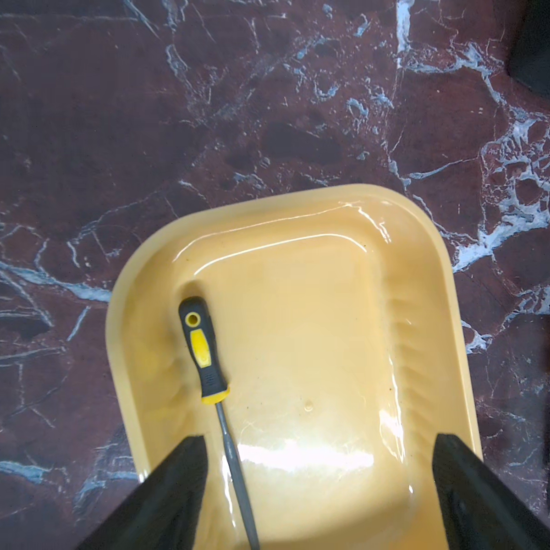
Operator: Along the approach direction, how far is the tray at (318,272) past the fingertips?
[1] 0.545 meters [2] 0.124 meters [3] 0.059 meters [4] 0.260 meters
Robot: 2
